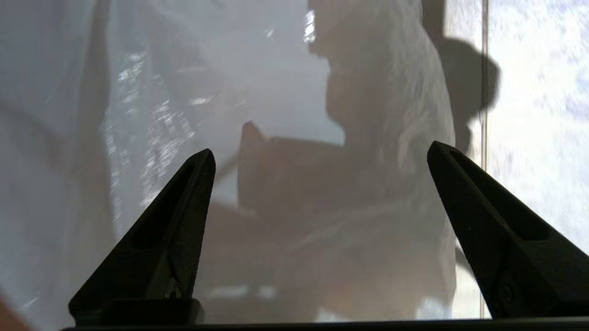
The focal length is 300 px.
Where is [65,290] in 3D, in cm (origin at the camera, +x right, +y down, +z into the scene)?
(-21.2, 11.2, 27.5)

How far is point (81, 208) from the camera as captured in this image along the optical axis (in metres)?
0.28

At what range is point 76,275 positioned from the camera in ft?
0.93

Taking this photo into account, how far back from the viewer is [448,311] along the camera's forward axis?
252 mm

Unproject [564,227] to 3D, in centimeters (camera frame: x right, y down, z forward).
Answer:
(18.1, 3.9, 19.9)

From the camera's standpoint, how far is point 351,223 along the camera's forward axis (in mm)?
253

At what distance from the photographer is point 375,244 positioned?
25.3 centimetres

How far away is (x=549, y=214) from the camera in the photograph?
199 mm

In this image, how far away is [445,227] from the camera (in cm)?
23.2

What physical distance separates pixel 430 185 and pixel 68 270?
32.6 centimetres

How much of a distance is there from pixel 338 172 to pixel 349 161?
0.01 meters

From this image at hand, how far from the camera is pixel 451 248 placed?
236mm

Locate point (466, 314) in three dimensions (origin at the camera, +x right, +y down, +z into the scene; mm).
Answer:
(142, 119, 245)

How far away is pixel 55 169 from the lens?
263 millimetres
